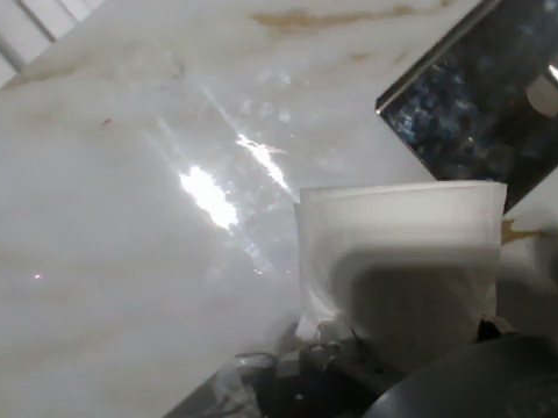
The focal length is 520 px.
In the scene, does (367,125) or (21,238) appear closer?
(367,125)

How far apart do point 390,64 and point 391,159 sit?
55 mm

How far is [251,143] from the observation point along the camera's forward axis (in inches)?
12.35

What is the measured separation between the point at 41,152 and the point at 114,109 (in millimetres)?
51

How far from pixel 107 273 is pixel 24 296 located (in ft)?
0.167

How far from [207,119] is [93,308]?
0.131 meters

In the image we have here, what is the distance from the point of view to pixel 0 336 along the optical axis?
0.326m

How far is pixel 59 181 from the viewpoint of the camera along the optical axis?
12.78 inches

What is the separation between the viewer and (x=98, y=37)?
0.324 metres

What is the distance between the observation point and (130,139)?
32.1cm

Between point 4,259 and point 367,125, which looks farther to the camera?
point 4,259

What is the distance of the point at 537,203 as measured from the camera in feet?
0.955

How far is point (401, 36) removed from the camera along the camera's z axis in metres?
0.302

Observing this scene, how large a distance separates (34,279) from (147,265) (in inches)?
2.65

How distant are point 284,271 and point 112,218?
4.20 inches

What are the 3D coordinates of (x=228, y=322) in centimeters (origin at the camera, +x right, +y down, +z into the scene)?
(-3.0, 6.7, 31.4)

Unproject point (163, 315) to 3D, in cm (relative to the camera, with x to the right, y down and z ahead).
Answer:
(-6.8, 6.3, 31.8)

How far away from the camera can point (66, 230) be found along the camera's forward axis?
32.4 cm

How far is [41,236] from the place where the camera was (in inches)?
12.79

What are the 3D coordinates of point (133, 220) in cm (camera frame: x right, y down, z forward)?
(-8.6, 0.7, 32.0)
